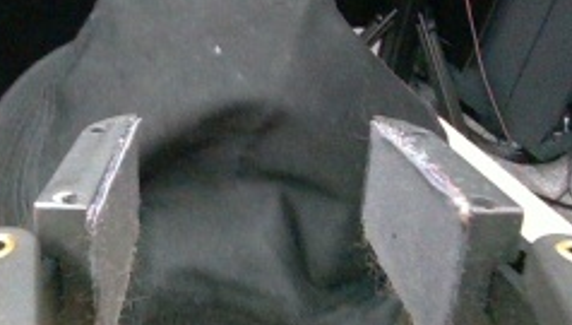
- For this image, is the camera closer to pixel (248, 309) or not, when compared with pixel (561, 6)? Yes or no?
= yes
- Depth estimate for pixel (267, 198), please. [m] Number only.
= 0.186
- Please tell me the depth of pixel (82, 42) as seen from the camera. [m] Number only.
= 0.189
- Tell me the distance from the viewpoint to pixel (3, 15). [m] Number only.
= 1.005
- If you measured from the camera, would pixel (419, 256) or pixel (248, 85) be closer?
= pixel (419, 256)
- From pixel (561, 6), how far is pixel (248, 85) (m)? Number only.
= 1.342
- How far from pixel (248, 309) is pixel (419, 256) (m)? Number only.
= 0.096
